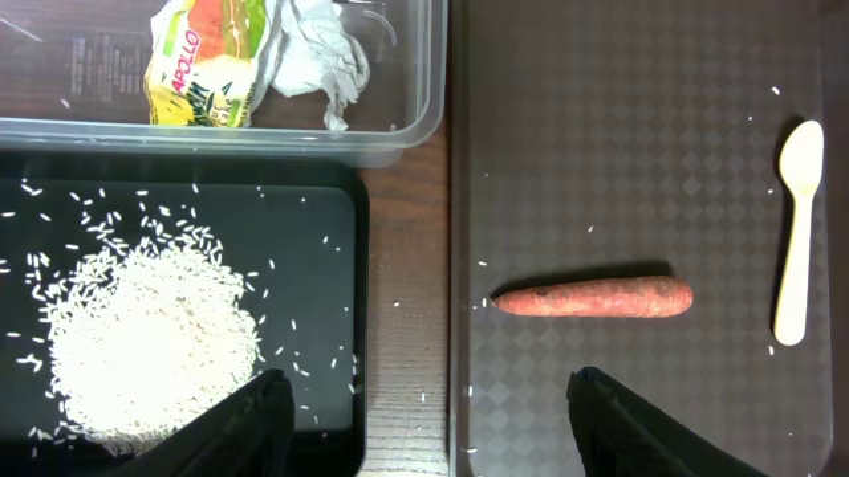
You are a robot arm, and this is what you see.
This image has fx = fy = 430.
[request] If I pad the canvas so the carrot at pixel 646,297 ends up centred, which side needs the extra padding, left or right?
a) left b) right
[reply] b)
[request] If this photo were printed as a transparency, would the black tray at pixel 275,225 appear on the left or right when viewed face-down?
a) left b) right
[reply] b)
